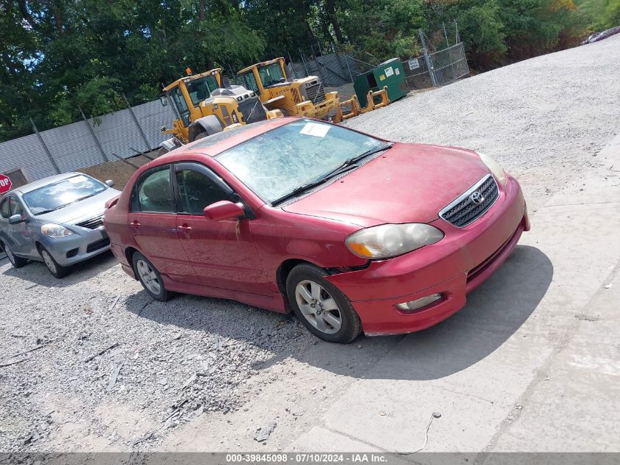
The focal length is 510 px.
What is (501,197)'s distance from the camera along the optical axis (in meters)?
3.99

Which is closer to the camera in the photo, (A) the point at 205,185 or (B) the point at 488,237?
(B) the point at 488,237

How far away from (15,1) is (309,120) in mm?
26673

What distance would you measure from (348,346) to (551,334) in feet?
4.68

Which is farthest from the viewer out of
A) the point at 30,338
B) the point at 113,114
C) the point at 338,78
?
the point at 338,78

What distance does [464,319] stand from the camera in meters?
3.81

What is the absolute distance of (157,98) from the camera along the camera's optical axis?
28578 millimetres

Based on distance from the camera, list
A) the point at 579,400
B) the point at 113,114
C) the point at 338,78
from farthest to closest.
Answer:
the point at 338,78, the point at 113,114, the point at 579,400

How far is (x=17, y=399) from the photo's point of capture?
4738 mm

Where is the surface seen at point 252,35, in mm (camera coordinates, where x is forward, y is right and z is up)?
(31328, -3512, 12068)

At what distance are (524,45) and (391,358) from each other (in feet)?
120

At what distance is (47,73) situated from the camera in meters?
26.1

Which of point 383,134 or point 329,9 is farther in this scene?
point 329,9

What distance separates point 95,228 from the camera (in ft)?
28.4

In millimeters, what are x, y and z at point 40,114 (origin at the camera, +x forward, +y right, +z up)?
(25703, -13559, 5948)

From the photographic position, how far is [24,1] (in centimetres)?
2539

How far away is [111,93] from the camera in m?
26.2

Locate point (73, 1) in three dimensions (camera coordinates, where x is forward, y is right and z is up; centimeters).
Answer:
(2559, -1188, 1159)

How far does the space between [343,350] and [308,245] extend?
871mm

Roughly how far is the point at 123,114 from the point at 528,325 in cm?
2613

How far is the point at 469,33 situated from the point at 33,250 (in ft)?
91.0

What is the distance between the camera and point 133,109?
26672 millimetres
